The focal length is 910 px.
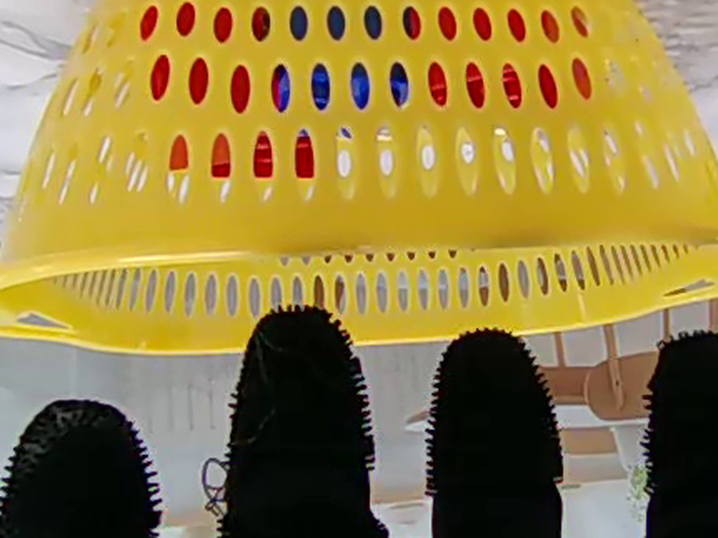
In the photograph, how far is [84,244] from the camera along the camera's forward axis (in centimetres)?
15.8

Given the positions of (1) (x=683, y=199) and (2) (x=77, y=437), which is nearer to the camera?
(2) (x=77, y=437)

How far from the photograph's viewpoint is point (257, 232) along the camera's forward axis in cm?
15.2

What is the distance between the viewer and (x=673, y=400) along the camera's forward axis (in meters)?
0.121

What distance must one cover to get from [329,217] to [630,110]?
0.204 ft

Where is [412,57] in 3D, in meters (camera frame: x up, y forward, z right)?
(0.039, 0.171, 0.011)

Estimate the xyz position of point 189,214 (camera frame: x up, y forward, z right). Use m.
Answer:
(0.009, 0.155, -0.026)

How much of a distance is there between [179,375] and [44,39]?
1.543 feet

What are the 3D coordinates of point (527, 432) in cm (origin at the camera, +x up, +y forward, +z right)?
(-2.1, 11.6, 2.2)

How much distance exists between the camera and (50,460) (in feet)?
0.372

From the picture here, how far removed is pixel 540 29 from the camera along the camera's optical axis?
0.177m

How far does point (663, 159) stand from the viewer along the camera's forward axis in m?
0.165

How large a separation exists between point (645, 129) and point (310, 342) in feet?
0.264

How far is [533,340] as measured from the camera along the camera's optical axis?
72.6 cm

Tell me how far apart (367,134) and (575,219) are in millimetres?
39

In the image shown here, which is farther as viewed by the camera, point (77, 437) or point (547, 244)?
point (547, 244)

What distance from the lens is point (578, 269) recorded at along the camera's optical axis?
0.285 metres

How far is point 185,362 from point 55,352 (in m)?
0.086

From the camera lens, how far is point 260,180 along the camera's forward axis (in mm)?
157

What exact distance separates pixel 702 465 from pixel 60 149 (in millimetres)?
122
